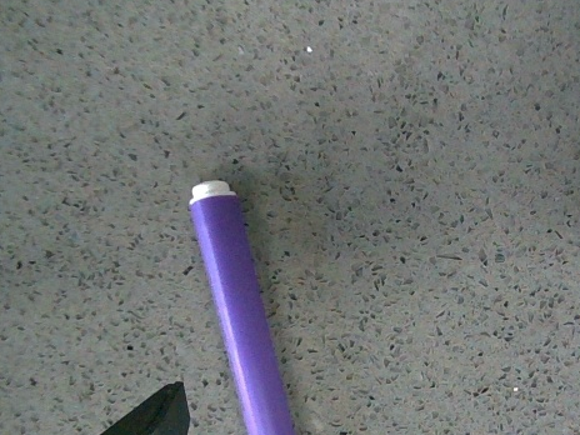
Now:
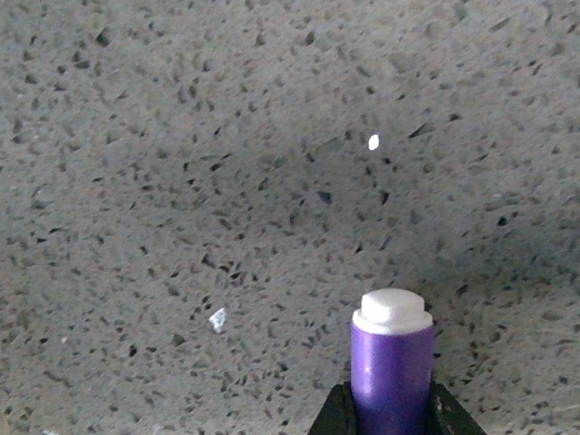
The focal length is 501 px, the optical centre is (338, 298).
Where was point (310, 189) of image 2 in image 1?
[122, 151]
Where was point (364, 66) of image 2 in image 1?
[146, 83]
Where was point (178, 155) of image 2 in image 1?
[44, 138]
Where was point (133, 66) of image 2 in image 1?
[16, 92]
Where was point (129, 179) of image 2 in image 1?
[15, 154]
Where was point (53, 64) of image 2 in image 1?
out of view
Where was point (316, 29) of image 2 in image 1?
[118, 66]
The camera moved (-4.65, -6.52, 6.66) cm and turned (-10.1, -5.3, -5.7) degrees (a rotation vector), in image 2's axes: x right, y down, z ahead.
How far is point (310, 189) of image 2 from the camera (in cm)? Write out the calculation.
Match in image 1: (122, 151)
Lens distortion: small
Without the rotation = (122, 151) rotated by (10.1, 5.3, 5.7) degrees = (182, 36)
Shift in y = 36 - 189 = -153 px
Pixels from centre = 36 - 298 = -262 px
Depth = (focal length * move down - pixels from centre * move ahead) / shift = (501 * (-6.52) - (-262) * 6.66) / (-153) = (-3266.52 - (-1744.92)) / (-153) = -1521.6 / (-153) = 9.9 cm
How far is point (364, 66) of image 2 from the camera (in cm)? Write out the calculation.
Match in image 1: (146, 83)
Lens distortion: small
Without the rotation = (146, 83) rotated by (10.1, 5.3, 5.7) degrees = (209, -40)
Shift in x = 209 - 364 = -155 px
Pixels from centre = 209 - 338 = -129 px
Depth = (focal length * move right - pixels from centre * move ahead) / shift = (501 * (-4.65) - (-129) * 6.66) / (-155) = (-2329.65 - (-859.14)) / (-155) = -1470.51 / (-155) = 9.5 cm
